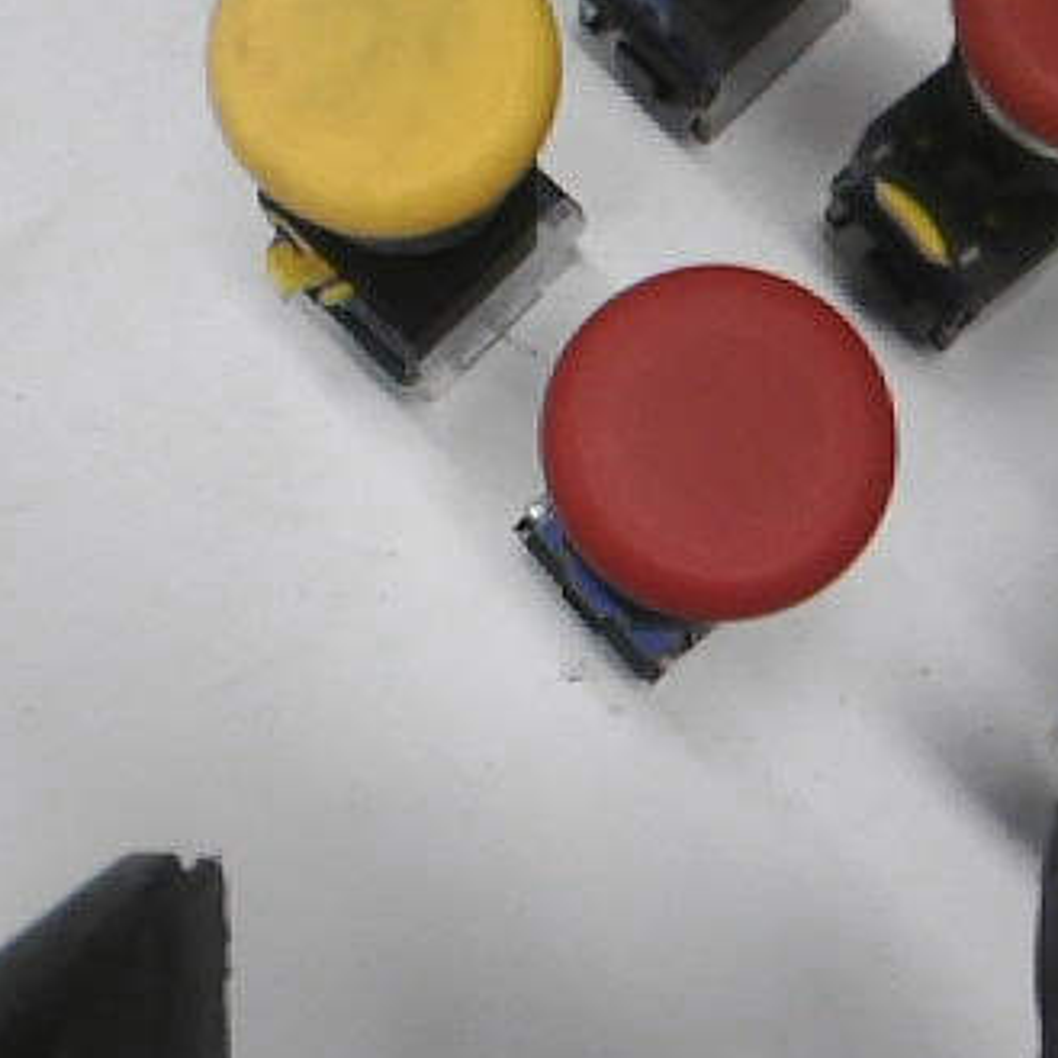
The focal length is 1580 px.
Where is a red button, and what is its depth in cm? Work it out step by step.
Pixel: (715, 419)
Endpoints: (541, 443), (895, 443)
Span in the image = 895 - 541 = 354 px
Actual span ~ 3.8 cm
Distance from the camera = focal length * actual span / span in the image = 1580 * 3.8 / 354 = 17.0 cm
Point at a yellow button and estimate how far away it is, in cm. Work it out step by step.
Pixel: (387, 49)
Endpoints: (210, 65), (557, 65)
Span in the image = 557 - 210 = 347 px
Actual span ~ 3.7 cm
Distance from the camera = focal length * actual span / span in the image = 1580 * 3.7 / 347 = 16.8 cm
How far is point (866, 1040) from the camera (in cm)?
23.3
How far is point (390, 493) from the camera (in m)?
0.241
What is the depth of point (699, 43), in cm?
22.5
